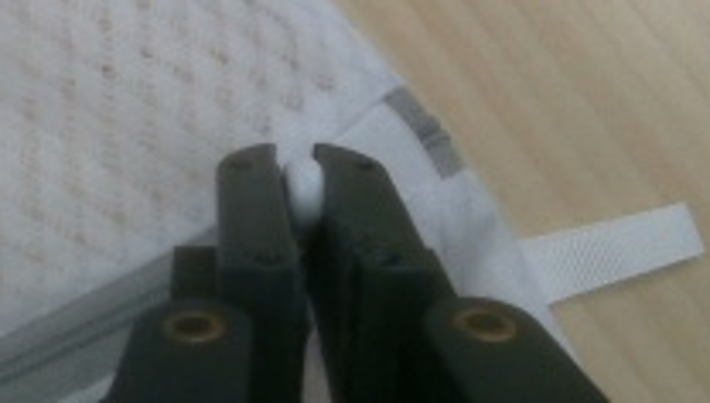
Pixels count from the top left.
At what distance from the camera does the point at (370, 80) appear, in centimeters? 14.1 cm.
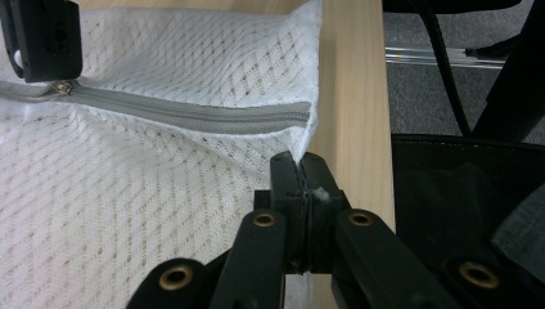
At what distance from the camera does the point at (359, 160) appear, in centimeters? 13.7 cm.
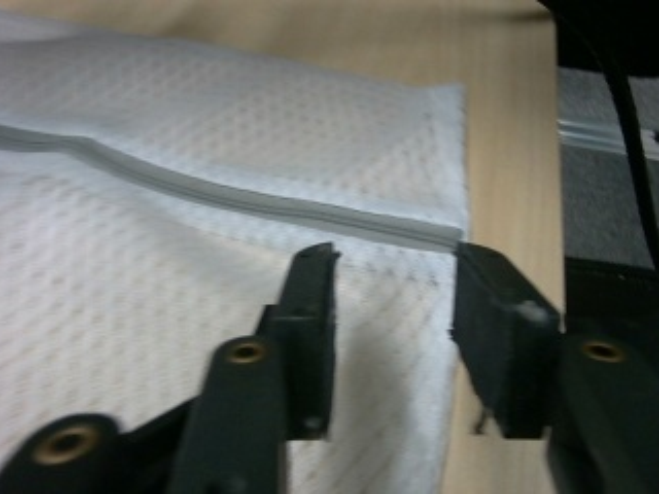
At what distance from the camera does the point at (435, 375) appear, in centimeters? 13.2 cm.
